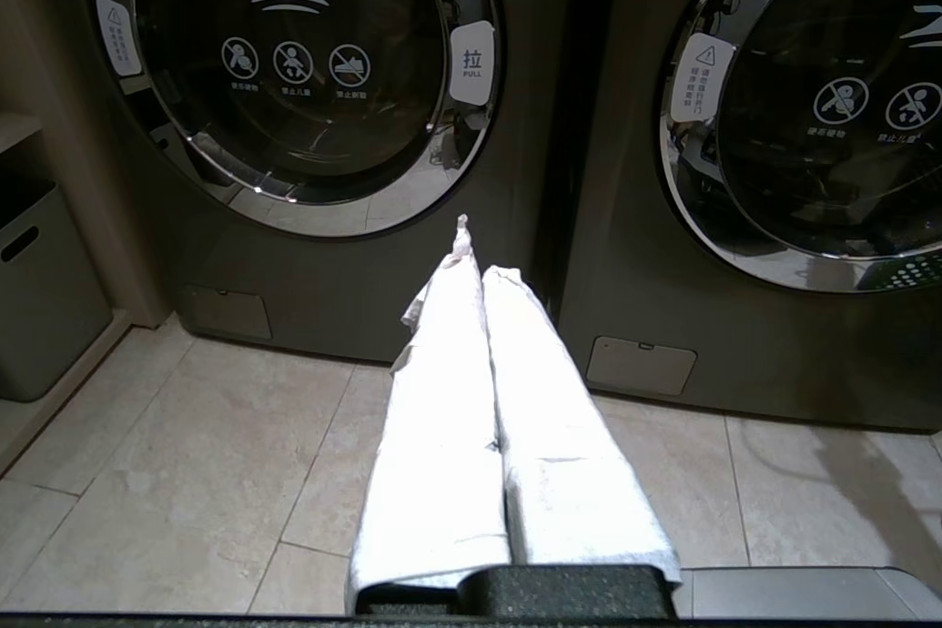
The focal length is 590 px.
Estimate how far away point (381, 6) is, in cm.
71.8
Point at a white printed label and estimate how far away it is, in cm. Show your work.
Location: (702, 68)
Edges: (675, 73), (722, 87)
Apparent size = √((722 − 675)² + (87 − 73)²) = 49 px
Physical size ≈ 5.6 cm
Depth = focal length × physical size ÷ apparent size = 590 × 5.6 ÷ 49 = 67.4 cm
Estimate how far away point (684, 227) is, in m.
0.809
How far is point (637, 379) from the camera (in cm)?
101.3
